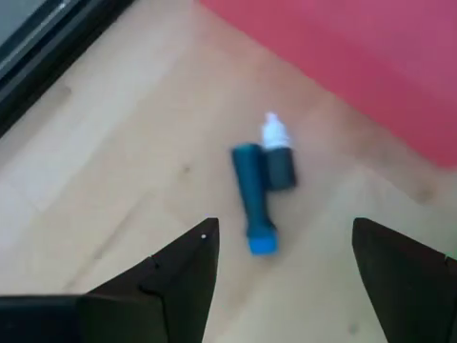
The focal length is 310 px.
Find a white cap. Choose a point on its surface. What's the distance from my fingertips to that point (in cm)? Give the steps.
Where the fingertips would meet: pixel (285, 228), depth ≈ 11.0 cm
White cap: pixel (276, 139), depth ≈ 18.9 cm
Ahead = object depth − fingertip depth = 18.9 − 11.0 = 7.9 cm
Right of the fingertips ≈ 0.2 cm
Down from the fingertips ≈ -4.0 cm
Straight-line distance = √(ahead² + right² + down²) = √(7.9² + 0.2² + (-4.0)²) = 8.9 cm
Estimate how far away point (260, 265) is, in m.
0.188
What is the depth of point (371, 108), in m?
0.202
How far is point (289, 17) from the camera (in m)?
0.223
